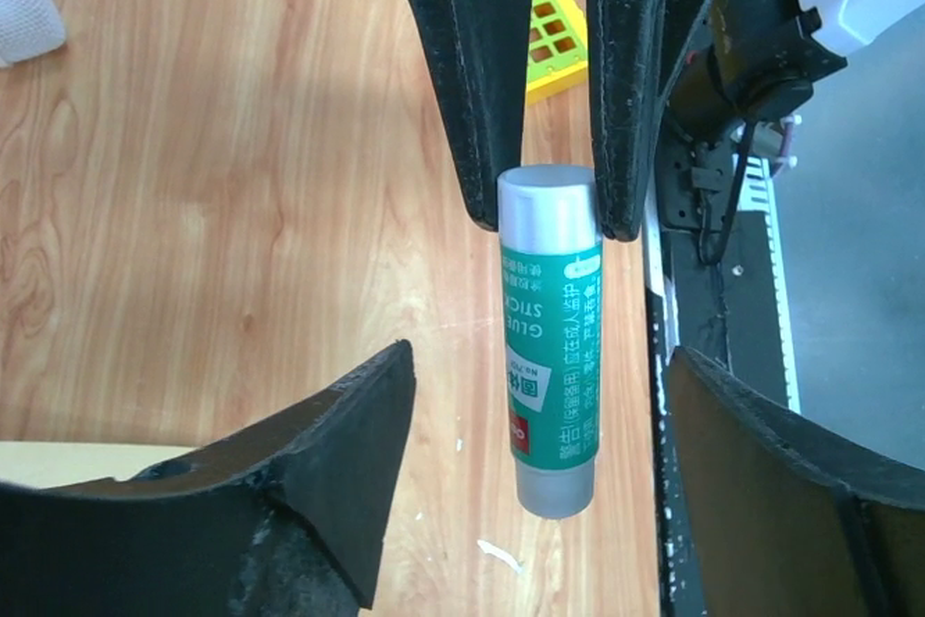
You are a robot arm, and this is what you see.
Prompt: Width of the glue stick located at (x=550, y=235) please.
Response: 0.018 m

Prompt: Find the distance between the glue stick located at (x=550, y=235) and the camera.
Response: 0.103 m

